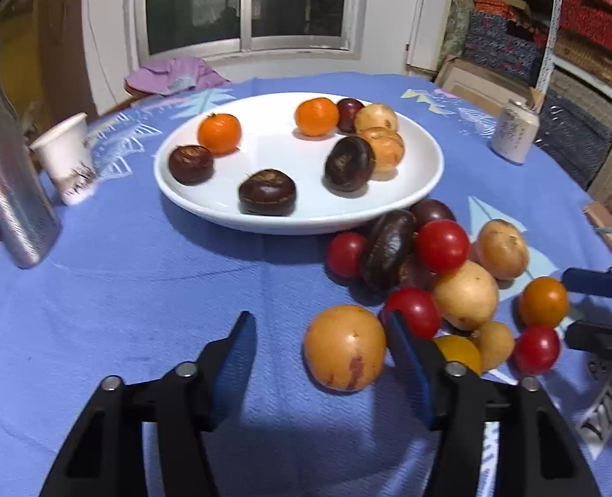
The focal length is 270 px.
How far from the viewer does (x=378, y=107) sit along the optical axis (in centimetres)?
24.1

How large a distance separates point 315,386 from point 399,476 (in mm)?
62

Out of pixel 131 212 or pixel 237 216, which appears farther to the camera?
pixel 131 212

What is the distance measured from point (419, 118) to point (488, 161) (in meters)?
0.135

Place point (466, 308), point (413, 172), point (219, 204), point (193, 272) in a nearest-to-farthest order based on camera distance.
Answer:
point (466, 308)
point (193, 272)
point (219, 204)
point (413, 172)

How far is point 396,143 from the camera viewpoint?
20.2cm

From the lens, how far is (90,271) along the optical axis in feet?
0.516

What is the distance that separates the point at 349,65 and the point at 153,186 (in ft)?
4.546

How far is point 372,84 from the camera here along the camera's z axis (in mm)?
491

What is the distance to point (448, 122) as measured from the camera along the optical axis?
37.4cm

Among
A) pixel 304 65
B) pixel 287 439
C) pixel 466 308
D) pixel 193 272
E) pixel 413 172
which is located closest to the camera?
pixel 287 439

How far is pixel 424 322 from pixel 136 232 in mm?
209

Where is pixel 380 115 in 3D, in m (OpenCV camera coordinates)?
(0.073, -0.132, 0.238)

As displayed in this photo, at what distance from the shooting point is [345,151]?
190 mm

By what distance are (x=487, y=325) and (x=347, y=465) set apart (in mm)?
98

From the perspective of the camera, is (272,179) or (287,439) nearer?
(287,439)

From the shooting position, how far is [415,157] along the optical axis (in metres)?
0.232

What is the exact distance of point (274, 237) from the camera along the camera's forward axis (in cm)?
18.3

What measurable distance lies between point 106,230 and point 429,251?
244mm

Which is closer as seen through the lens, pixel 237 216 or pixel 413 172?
pixel 237 216

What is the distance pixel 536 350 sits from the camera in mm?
100

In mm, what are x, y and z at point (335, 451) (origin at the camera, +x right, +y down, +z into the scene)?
(12, 91, 96)

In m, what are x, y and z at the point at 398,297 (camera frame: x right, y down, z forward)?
(0.045, 0.024, 0.125)
